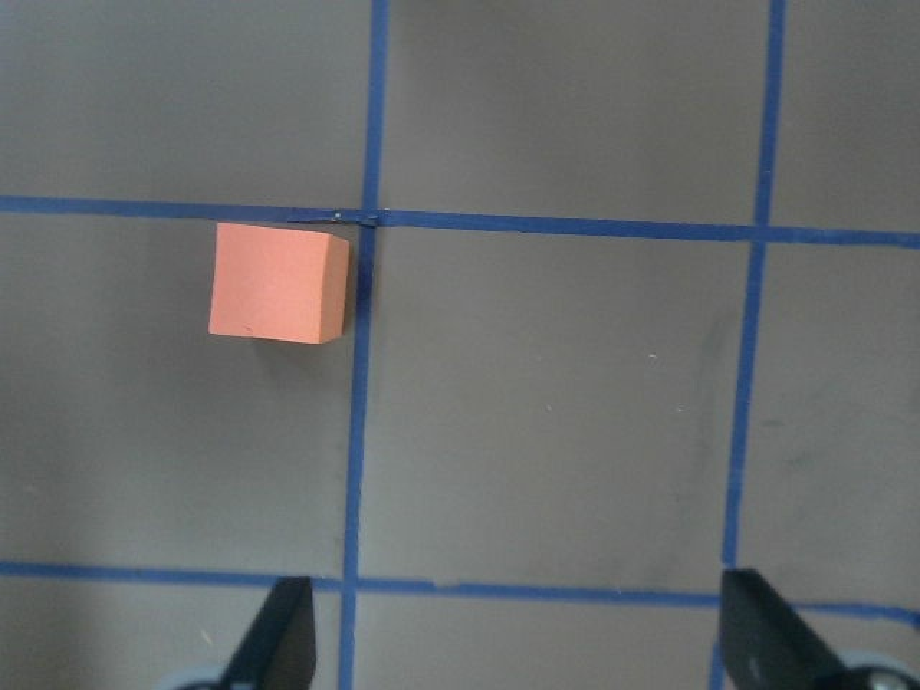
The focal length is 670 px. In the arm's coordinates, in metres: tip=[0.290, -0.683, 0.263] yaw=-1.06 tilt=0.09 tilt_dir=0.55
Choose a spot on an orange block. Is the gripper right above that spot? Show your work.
Orange block: pixel (279, 279)
Spot straight below the gripper: (487, 433)
Error right in the image ≈ -0.111 m
Error up in the image ≈ 0.094 m
Image right, in the arm's axes = (cos(yaw), sin(yaw)) = (cos(-1.06), sin(-1.06)) = (0.489, -0.872)
Image up, in the arm's axes = (-sin(yaw), cos(yaw)) = (0.872, 0.489)
Move = error right × image right + error up × image up = -0.111 × (0.489, -0.872) + 0.094 × (0.872, 0.489) = (0.028, 0.143) m
Target = tip + move = (0.290, -0.683) + (0.028, 0.143) = (0.318, -0.540) m
Distance to move = √(0.028² + 0.143²) = 0.146 m
Lined up (within 0.02 m)? 0.146 ≥ 0.02, so no
